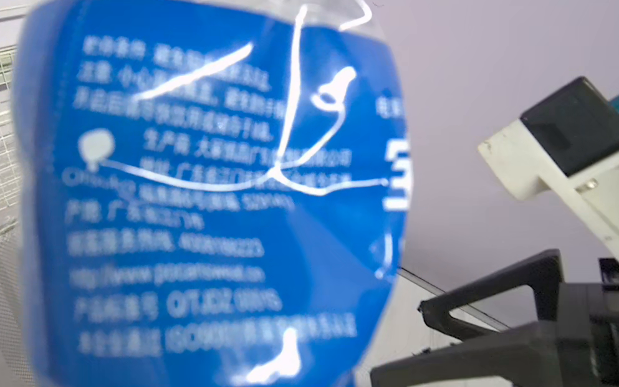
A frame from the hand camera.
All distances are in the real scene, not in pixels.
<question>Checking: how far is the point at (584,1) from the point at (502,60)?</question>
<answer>In the real scene, the point at (584,1) and the point at (502,60) are separated by 9.6cm, point to point.</answer>
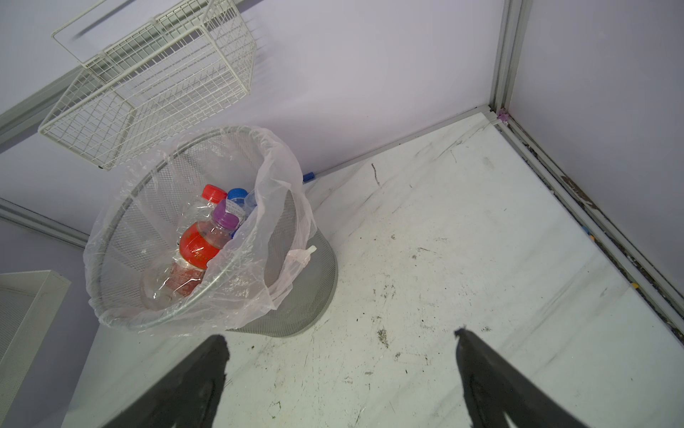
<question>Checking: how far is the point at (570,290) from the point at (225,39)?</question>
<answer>In the real scene, the point at (570,290) and the point at (225,39) are separated by 65.1cm, point to point.</answer>
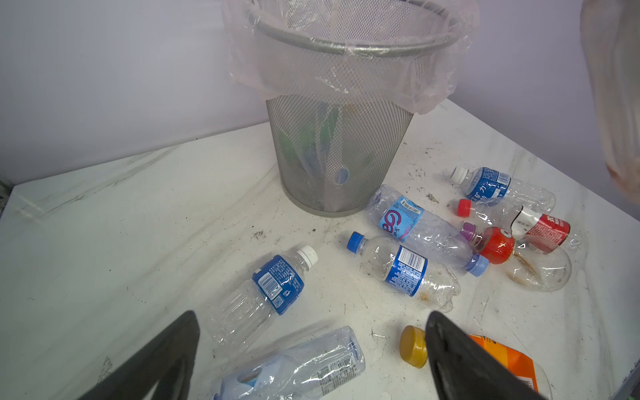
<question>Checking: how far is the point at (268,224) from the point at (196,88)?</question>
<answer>In the real scene, the point at (268,224) and the point at (196,88) are separated by 35.1cm, point to point.</answer>
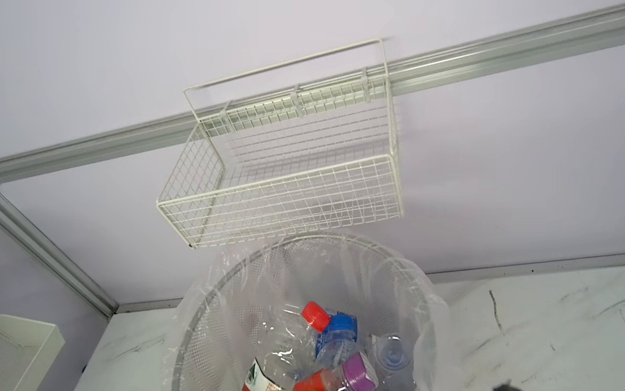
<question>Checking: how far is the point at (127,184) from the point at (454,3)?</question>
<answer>In the real scene, the point at (127,184) and the point at (454,3) are separated by 56.3cm, point to point.</answer>
